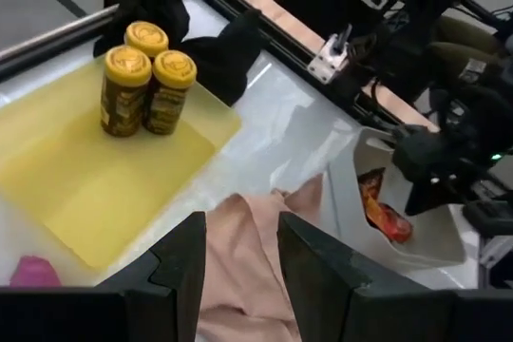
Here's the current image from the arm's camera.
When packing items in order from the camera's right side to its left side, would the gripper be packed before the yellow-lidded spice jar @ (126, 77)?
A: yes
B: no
A
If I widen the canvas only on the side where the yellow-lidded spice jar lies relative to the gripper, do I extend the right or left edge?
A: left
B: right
A
